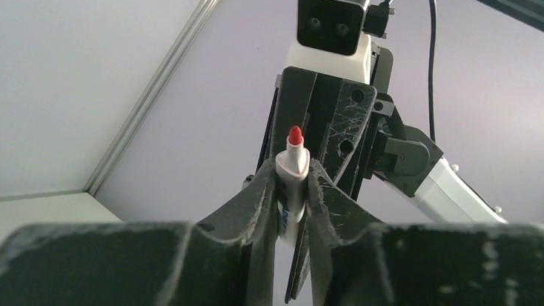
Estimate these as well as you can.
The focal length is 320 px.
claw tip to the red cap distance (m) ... 0.04
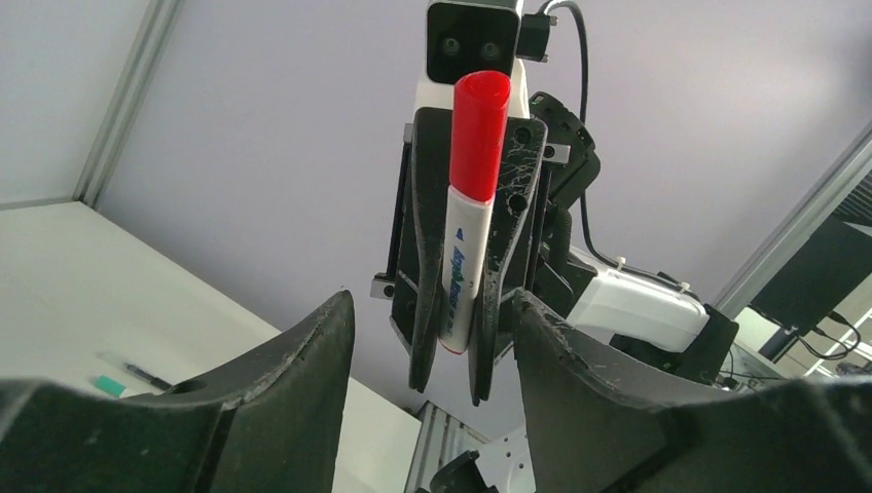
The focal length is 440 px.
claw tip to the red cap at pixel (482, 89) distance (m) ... 0.08
